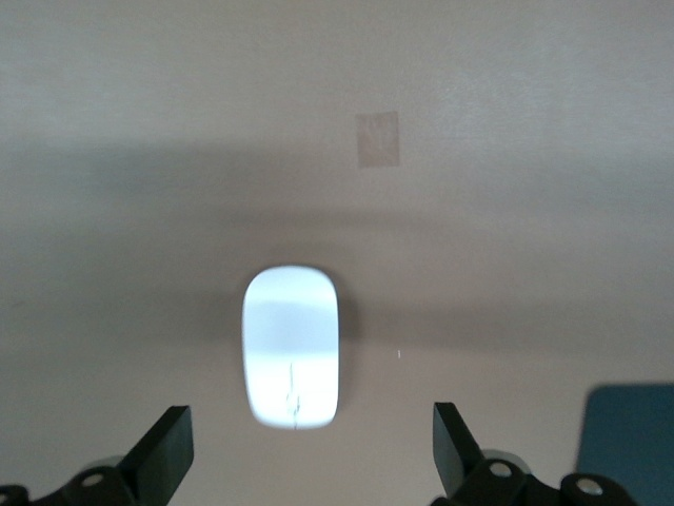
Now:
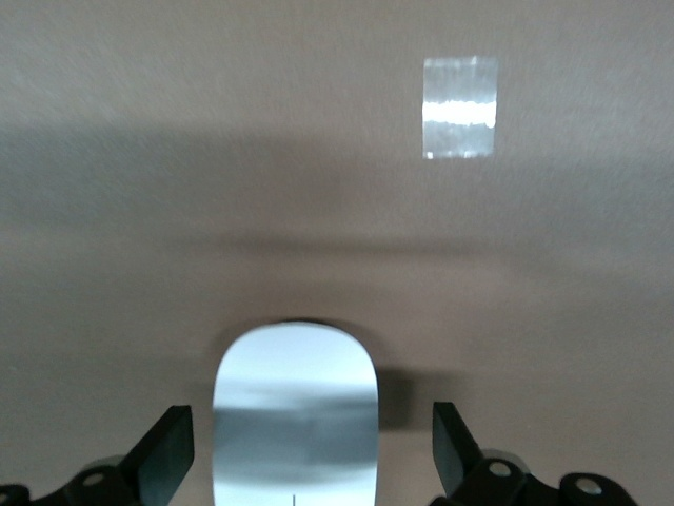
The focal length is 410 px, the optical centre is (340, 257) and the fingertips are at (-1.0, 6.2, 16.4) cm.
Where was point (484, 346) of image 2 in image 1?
[405, 281]
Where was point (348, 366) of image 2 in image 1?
[321, 294]
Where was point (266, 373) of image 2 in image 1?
[273, 295]
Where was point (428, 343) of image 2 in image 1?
[370, 279]
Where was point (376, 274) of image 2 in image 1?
[336, 236]
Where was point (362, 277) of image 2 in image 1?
[328, 238]
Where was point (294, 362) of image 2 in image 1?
[289, 288]
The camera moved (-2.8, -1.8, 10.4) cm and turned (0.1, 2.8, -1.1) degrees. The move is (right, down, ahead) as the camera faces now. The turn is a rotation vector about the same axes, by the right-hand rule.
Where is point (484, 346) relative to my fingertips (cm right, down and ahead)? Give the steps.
Same point in image 1: (405, 281)
Lens distortion: small
Without the rotation = (405, 281) rotated by (-0.1, -2.8, 1.1) degrees = (384, 283)
Shift in x = 384 - 484 = -100 px
Pixels from centre = 384 - 340 = 44 px
Depth = (focal length * move right - pixels from centre * move ahead) / shift = (410 * (-2.8) - 44 * 10.4) / (-100) = (-1148 - 457.6) / (-100) = -1605.6 / (-100) = 16.1 cm
Right of the camera = (x - centre x) * depth / focal length = (484 - 340) * 16.1 / 410 = 5.7 cm
Down from the camera = (y - centre y) * depth / focal length = (346 - 257) * 16.1 / 410 = 3.5 cm
Offset = (right, down, depth) - fingertips = (5.7, 3.5, 16.1) - (-1.0, 6.2, 16.4) = (6.7, -2.7, -0.3) cm
Would closing now pinch that exact spot? no
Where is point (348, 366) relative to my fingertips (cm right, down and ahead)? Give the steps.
Same point in image 1: (321, 294)
Lens distortion: small
Without the rotation = (321, 294) rotated by (-0.1, -2.8, 1.1) degrees = (300, 294)
Shift in y = 294 - 366 = -72 px
Pixels from centre = 294 - 257 = 37 px
Depth = (focal length * move down - pixels from centre * move ahead) / shift = (410 * (-1.8) - 37 * 10.4) / (-72) = (-738 - 384.8) / (-72) = -1122.8 / (-72) = 15.6 cm
Right of the camera = (x - centre x) * depth / focal length = (348 - 340) * 15.6 / 410 = 0.3 cm
Down from the camera = (y - centre y) * depth / focal length = (366 - 257) * 15.6 / 410 = 4.1 cm
Offset = (right, down, depth) - fingertips = (0.3, 4.1, 15.6) - (-1.0, 6.2, 16.4) = (1.3, -2.1, -0.8) cm
Would closing now pinch that exact spot? no
